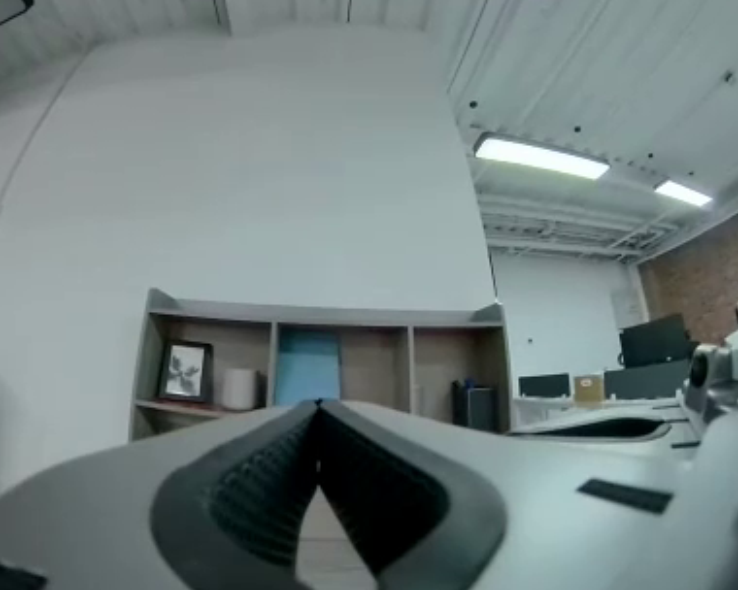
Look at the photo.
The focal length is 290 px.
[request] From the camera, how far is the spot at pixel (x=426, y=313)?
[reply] Around 82.7 cm.
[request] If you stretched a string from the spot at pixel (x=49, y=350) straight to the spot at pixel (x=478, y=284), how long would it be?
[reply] Around 135.9 cm.
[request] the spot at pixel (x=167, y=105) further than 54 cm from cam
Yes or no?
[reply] Yes.
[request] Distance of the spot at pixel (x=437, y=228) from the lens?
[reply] Around 92.2 cm.
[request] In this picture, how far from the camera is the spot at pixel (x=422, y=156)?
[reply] Around 99.2 cm.
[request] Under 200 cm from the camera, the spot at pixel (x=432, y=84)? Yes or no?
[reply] Yes.
